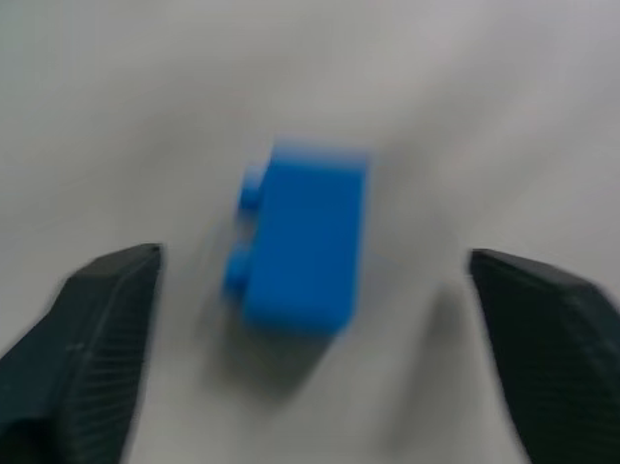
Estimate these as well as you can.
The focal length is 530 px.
Tell me the distance from the viewpoint to the spot at pixel column 233, row 294. I need it in centimetres. Return JSON.
Answer: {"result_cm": 10.9}
Tell me the distance from the viewpoint to the spot at pixel column 518, row 203. I need it in centimetres. Return JSON.
Answer: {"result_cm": 12.1}
Tell me the distance from the viewpoint to the spot at pixel column 78, row 277. I need it in centimetres. Return JSON.
Answer: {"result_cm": 7.8}
Tell me the distance from the viewpoint to the spot at pixel column 301, row 393. I need it in centimetres. Return JSON.
Answer: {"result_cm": 10.6}
Tell me the distance from the viewpoint to the spot at pixel column 339, row 270. I need it in centimetres. Return JSON.
Answer: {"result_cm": 9.9}
Tell me the distance from the viewpoint to the spot at pixel column 348, row 201. I need it in centimetres. Return JSON.
Answer: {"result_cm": 10.3}
distance from camera to the spot at pixel column 126, row 397? I need it in centimetres. Return JSON.
Answer: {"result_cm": 8.0}
Can you measure the spot at pixel column 233, row 294 to the spot at pixel column 339, row 270? I need it in centimetres. Return JSON.
Answer: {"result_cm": 2.4}
